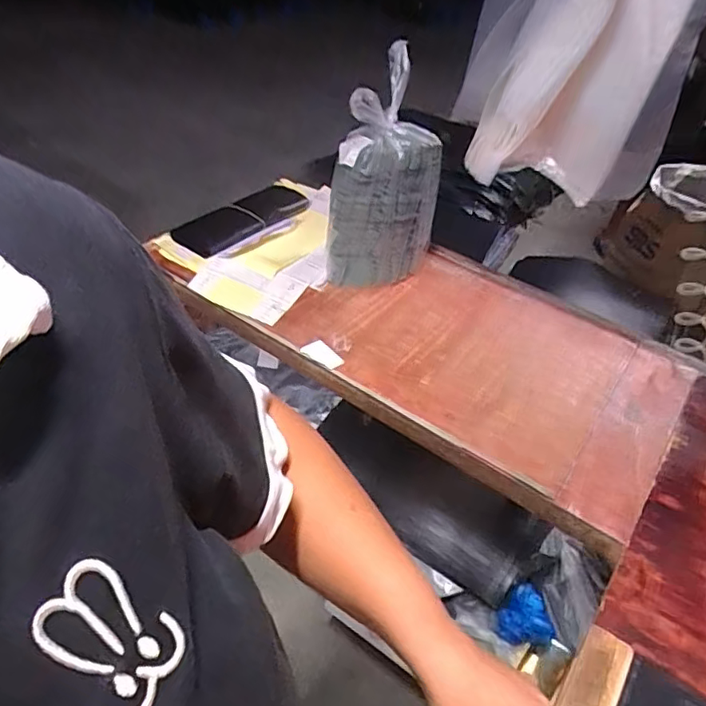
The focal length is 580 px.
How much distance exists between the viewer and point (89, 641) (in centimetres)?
14.7

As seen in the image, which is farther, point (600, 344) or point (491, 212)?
point (491, 212)

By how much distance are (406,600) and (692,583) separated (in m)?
0.32

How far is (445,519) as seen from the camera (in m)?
1.28

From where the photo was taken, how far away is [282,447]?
0.36 meters

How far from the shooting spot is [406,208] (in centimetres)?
111.0

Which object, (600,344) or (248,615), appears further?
(600,344)

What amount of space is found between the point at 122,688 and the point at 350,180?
1.02 m

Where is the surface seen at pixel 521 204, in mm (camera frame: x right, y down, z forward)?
(782, -690, 2677)

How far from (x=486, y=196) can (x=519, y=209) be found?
0.17 meters

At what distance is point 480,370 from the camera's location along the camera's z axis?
1.02 metres

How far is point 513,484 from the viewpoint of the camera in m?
0.83

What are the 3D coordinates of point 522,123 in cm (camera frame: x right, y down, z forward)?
(25.4, -34.3, 86.4)

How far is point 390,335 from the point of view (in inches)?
42.05

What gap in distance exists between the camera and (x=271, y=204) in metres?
1.34

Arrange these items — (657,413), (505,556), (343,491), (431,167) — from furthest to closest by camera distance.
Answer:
1. (505,556)
2. (431,167)
3. (657,413)
4. (343,491)

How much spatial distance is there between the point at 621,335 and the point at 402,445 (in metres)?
0.49

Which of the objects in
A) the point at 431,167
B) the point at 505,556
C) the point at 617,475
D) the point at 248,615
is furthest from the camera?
the point at 505,556

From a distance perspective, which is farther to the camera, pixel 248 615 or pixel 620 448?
pixel 620 448

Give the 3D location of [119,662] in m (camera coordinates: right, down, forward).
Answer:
(-0.061, 0.081, 0.151)

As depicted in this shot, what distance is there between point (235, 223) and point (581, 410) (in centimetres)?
79.5

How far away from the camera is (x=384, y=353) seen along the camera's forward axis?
1035 mm

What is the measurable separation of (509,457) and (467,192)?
1.94 m
